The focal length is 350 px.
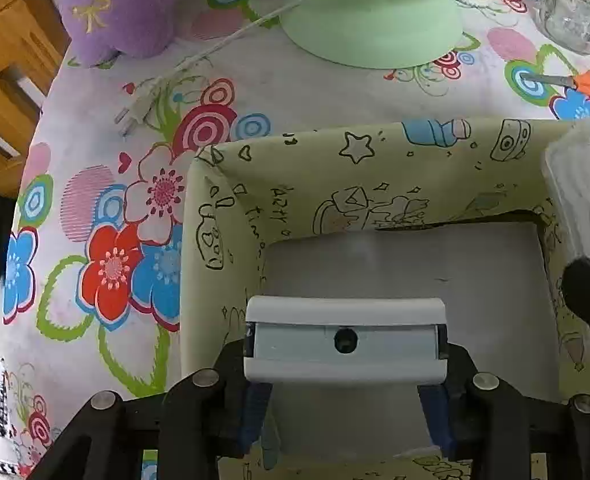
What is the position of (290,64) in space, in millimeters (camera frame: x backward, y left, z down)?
(-262, 7, -142)

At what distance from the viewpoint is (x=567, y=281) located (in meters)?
0.087

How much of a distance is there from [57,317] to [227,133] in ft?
0.624

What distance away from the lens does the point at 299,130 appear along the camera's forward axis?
240 mm

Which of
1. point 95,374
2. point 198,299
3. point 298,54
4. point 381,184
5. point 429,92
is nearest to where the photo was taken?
point 198,299

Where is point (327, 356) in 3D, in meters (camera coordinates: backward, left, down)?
(-0.071, -0.006, 0.024)

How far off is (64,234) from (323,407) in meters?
0.228

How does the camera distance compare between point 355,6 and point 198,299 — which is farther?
point 355,6

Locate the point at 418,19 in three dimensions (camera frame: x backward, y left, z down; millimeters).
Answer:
(-245, -101, -189)

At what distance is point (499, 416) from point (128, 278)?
22.5 centimetres

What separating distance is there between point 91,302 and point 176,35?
25.6 centimetres

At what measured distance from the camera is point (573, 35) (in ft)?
0.746

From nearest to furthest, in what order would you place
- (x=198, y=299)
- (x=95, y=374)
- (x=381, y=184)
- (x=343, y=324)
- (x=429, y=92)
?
(x=343, y=324) < (x=198, y=299) < (x=381, y=184) < (x=95, y=374) < (x=429, y=92)

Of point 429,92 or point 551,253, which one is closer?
point 551,253

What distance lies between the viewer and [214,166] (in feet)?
0.428

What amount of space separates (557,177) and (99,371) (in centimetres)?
27.2

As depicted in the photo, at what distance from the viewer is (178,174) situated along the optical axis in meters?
0.239

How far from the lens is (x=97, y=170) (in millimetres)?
251

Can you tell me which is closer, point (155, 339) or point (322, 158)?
point (322, 158)

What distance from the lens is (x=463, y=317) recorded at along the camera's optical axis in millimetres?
181

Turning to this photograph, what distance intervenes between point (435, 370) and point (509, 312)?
5.78 inches

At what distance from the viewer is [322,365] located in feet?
0.231

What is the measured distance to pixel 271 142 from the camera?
4.96 inches
